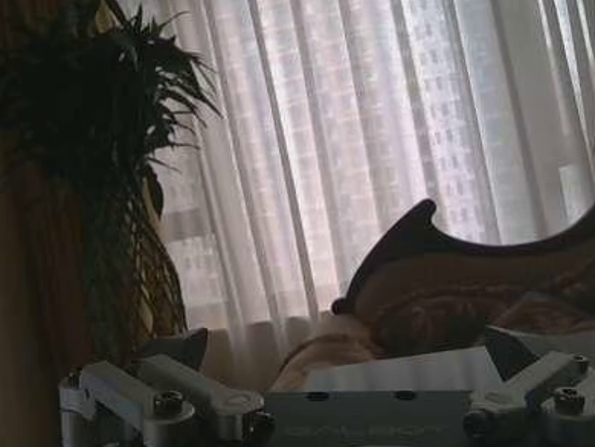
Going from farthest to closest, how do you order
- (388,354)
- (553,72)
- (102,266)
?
(553,72) → (102,266) → (388,354)

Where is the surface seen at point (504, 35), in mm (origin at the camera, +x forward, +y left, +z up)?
(2243, -791, 720)

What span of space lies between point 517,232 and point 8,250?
80.00 inches

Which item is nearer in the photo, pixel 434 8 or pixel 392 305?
pixel 392 305

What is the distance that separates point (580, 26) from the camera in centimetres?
219.1

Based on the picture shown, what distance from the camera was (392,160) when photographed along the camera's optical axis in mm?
2367

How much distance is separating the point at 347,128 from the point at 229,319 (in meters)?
0.940

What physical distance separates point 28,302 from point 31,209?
0.389 metres

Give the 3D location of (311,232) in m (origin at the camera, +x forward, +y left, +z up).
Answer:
(2.456, -0.059, -0.035)

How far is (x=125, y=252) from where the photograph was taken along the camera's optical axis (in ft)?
6.073

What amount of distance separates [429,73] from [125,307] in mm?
1410

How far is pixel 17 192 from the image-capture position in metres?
2.521

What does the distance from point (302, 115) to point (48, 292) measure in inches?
50.44

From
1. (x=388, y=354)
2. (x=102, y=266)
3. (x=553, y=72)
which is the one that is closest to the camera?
(x=388, y=354)

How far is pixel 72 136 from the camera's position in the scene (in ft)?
5.768

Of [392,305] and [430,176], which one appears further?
[430,176]

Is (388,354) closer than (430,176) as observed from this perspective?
Yes

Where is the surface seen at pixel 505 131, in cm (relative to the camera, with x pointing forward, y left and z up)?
(227.4, -80.2, 35.4)

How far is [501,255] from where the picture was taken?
173.5 centimetres

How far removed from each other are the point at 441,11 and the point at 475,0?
0.432 ft

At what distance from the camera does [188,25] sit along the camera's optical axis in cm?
248.4

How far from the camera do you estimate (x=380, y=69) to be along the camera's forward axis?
2.344 meters

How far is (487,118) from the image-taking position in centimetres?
228.2
